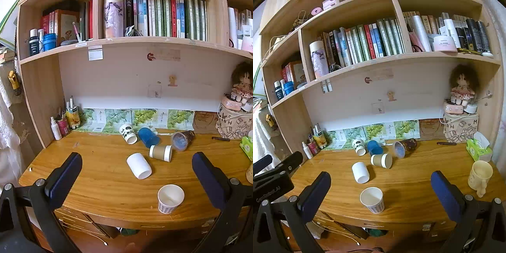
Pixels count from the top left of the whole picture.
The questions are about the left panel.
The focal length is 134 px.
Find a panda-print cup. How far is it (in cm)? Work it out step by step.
Location: (128, 133)
Edges: (122, 125), (134, 143)
Size in pixels = √((134 - 122)² + (143 - 125)²) = 22 px
Real size ≈ 10.5 cm
Distance from the camera = focal length × real size / size in pixels = 134 × 10.5 / 22 = 64.0 cm
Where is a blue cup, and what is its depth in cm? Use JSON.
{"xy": [148, 137], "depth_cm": 60.5}
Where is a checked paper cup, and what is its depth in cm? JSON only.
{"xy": [170, 198], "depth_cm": 32.4}
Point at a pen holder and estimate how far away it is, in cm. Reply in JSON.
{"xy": [65, 122], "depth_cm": 68.5}
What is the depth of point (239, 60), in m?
0.544
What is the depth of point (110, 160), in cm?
54.0
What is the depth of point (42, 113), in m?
0.564
